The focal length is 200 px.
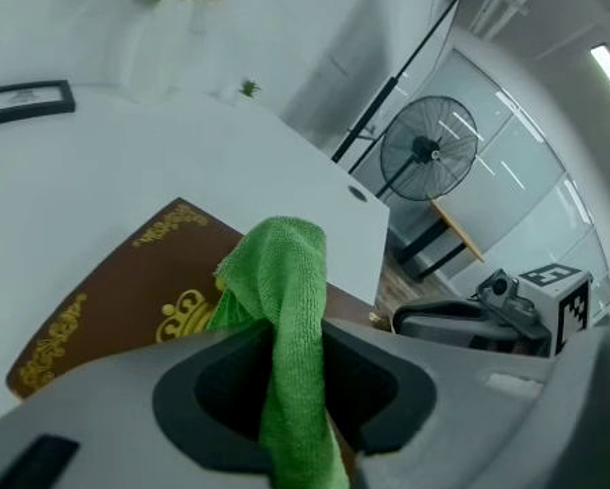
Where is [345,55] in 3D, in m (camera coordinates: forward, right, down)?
(0.769, 0.224, -0.943)

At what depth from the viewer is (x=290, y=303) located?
96 millimetres

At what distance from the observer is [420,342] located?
0.070 metres

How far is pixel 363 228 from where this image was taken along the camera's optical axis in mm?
415

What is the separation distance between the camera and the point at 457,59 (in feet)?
5.298

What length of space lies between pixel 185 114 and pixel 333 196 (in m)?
0.349

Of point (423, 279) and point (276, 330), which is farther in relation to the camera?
point (423, 279)

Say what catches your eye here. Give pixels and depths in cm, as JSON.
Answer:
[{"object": "book", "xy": [117, 302], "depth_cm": 7.9}, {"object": "cloth", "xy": [291, 328], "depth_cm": 8.9}]

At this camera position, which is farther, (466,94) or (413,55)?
(466,94)

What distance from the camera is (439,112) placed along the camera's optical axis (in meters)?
1.106

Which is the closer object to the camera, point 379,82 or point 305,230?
point 305,230

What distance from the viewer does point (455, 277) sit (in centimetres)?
267.5

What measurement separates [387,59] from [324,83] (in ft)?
2.874

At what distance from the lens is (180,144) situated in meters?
0.251

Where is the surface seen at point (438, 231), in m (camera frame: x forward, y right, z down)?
(2.176, 1.547, -0.115)

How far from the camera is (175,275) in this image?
10.7 centimetres

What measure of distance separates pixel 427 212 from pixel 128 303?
3052mm

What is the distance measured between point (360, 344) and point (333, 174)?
516 millimetres
